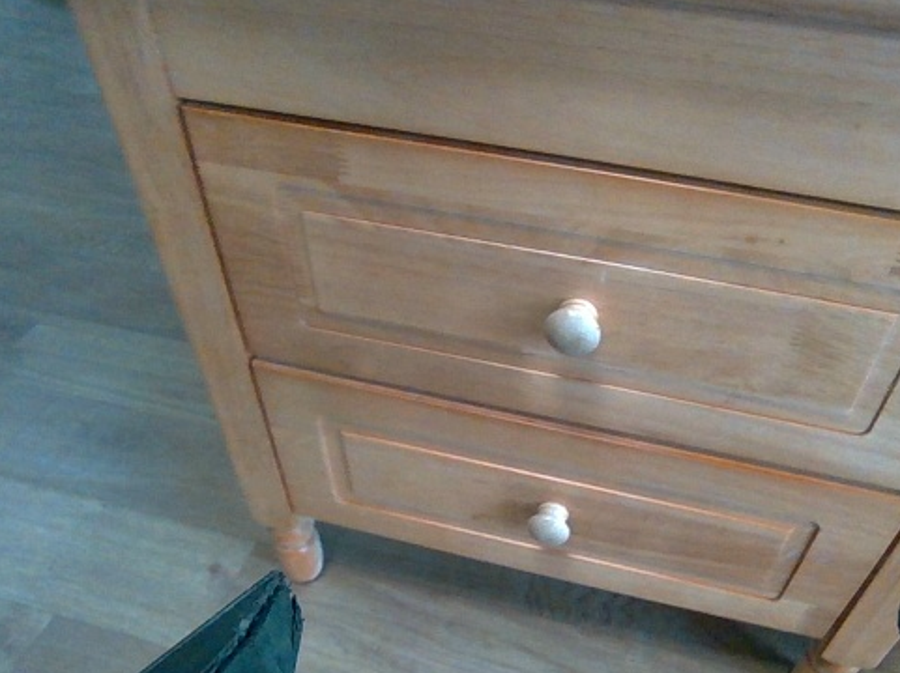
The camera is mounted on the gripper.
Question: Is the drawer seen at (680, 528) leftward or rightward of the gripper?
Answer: right

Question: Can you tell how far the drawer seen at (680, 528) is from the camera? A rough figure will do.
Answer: 44 cm

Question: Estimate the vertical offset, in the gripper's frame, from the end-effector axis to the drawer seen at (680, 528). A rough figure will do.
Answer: down: 20 cm

